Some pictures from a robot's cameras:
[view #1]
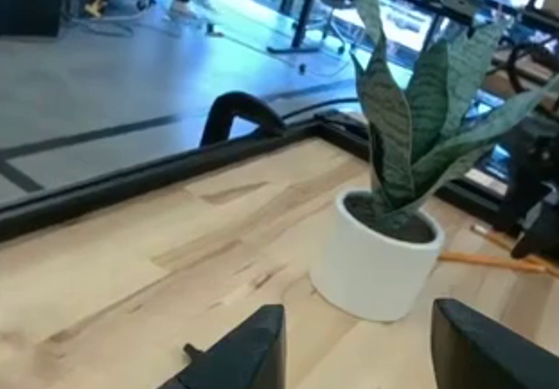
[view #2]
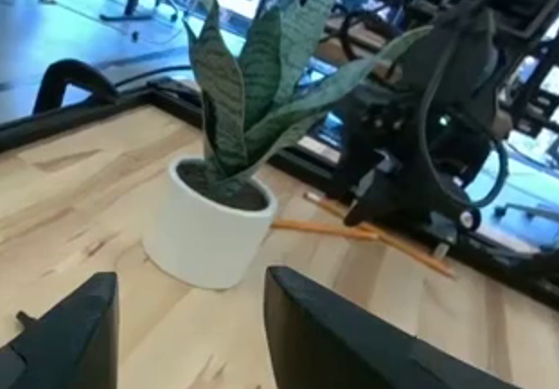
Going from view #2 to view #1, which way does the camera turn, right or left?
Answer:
left
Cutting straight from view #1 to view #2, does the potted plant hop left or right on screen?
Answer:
left
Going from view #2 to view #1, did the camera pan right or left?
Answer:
left
